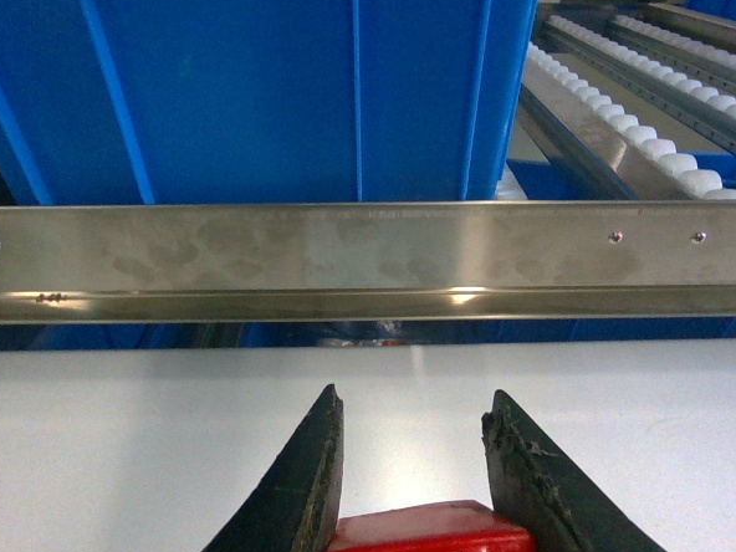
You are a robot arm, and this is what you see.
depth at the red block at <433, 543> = 6.9 cm
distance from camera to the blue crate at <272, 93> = 27.6 cm
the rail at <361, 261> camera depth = 33.0 cm
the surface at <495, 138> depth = 29.4 cm
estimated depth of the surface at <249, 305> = 35.1 cm
